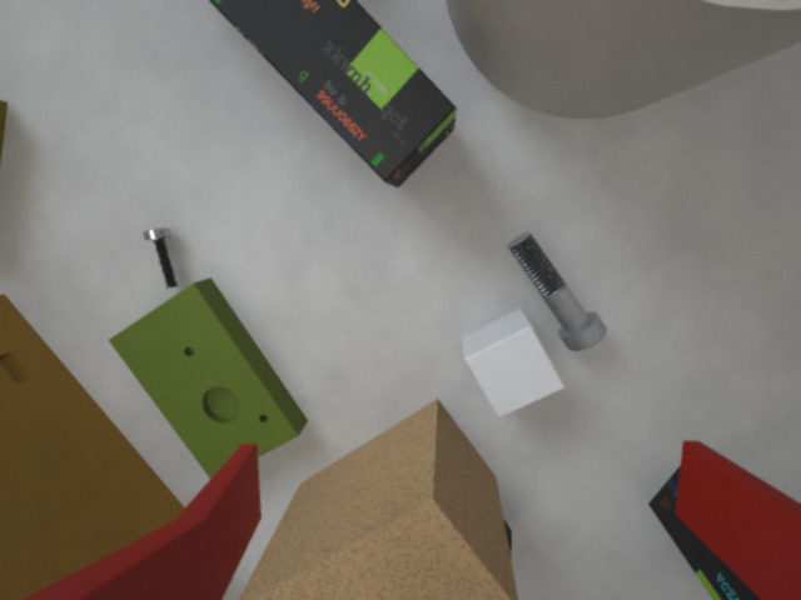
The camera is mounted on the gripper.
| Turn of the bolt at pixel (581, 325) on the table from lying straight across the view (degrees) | 53 |
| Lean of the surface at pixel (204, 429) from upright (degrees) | 90 |
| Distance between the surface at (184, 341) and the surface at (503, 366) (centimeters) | 14.7 |
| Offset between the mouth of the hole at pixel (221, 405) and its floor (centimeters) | 0.5 |
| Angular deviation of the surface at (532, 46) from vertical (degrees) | 2 |
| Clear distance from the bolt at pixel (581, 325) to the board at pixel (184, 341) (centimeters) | 12.9 |
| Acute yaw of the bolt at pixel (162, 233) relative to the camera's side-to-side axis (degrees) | 80 |
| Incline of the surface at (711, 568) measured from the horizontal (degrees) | 90 |
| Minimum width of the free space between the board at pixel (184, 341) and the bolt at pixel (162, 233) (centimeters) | 0.4 |
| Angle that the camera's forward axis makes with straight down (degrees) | 14 |
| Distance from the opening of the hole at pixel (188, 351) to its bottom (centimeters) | 0.4 |
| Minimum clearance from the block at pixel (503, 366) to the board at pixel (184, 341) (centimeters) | 9.1 |
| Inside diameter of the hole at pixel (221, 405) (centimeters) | 2.0 |
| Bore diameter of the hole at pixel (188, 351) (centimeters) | 0.5 |
